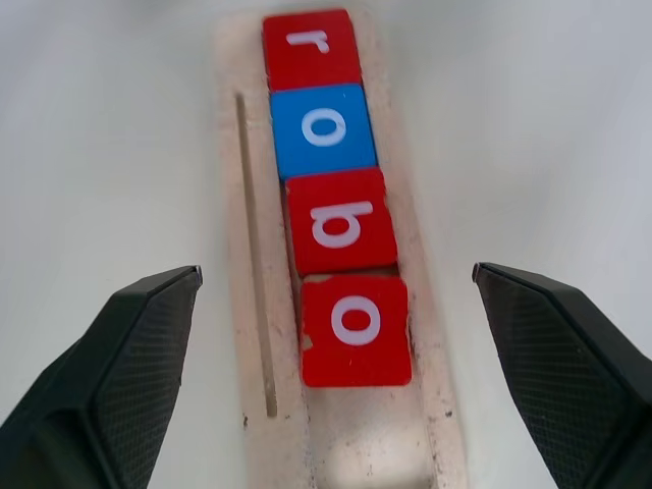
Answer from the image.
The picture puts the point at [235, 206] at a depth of 14.0 cm.
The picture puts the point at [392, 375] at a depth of 11.3 cm.
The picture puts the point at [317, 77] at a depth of 14.5 cm.
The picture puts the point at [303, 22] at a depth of 15.0 cm.
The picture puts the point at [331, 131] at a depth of 13.9 cm.
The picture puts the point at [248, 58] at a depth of 15.6 cm.
